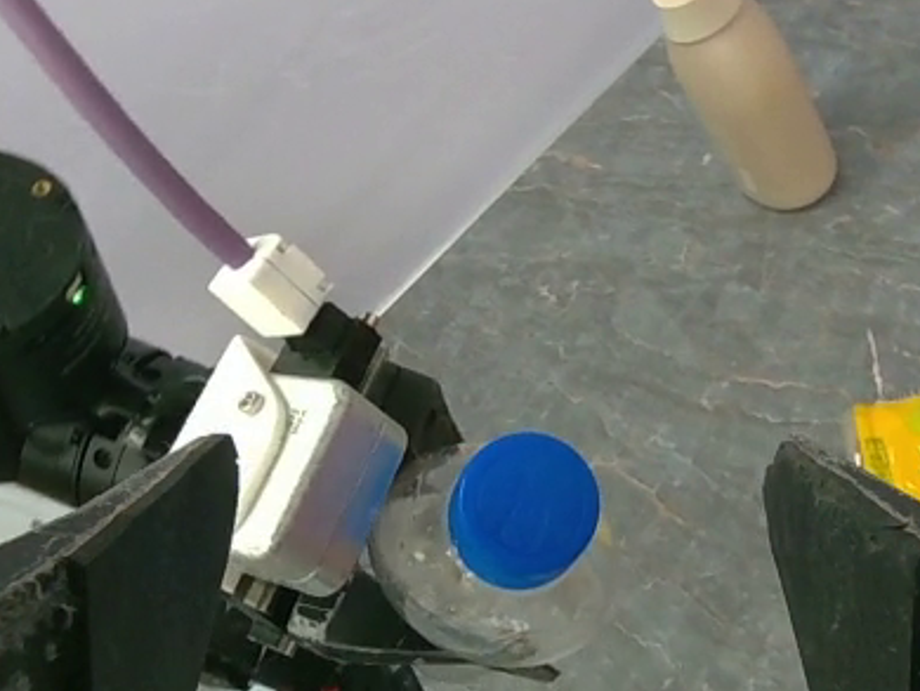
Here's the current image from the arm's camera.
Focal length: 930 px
(1) Using column numbers that increase to the right, is the column of the blue cap at pixel (524, 501) the bigger number compared with the bottle at pixel (744, 86)?
Solution: no
(2) In a nearest-first ordering of the blue cap at pixel (524, 501) and the bottle at pixel (744, 86) by distance from the camera, would placing the bottle at pixel (744, 86) first be correct or wrong?
Solution: wrong
